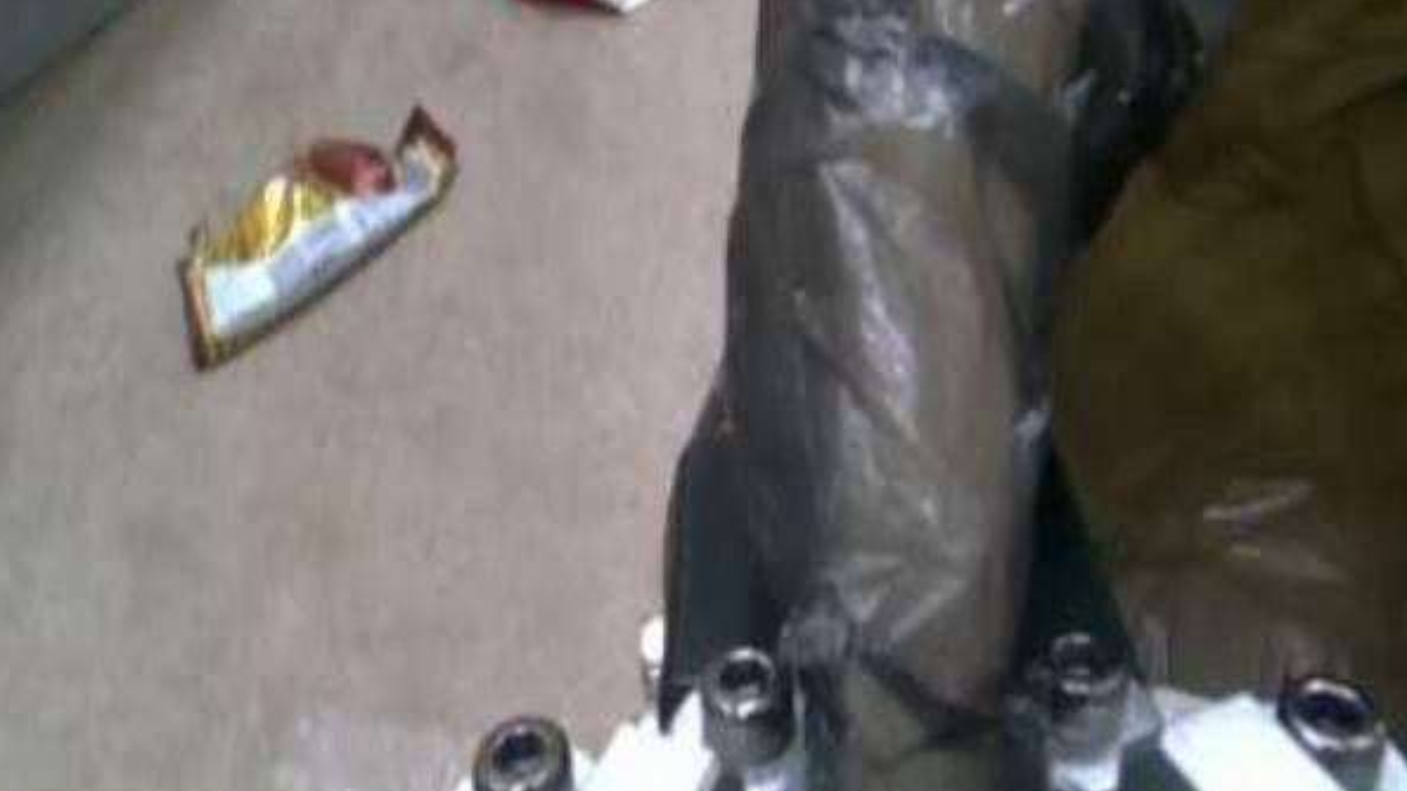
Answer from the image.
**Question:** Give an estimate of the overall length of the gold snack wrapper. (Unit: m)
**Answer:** ~0.179 meters

